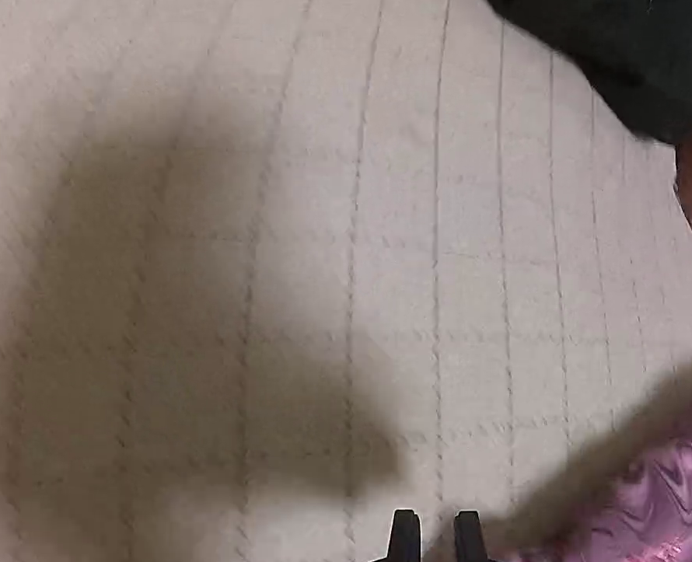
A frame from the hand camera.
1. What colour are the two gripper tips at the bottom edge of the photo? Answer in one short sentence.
The gripper tips are black.
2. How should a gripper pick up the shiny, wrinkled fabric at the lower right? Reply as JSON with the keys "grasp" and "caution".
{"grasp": "pinch a raised fold of the fabric and lift slowly", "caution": "avoid pulling hard, as smooth fabric can slip or snag"}
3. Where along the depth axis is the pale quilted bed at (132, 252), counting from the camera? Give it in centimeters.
about 12.6cm
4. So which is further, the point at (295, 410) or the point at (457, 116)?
the point at (457, 116)
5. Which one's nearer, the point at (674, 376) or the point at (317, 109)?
the point at (317, 109)
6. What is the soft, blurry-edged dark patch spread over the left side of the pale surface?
A shadow
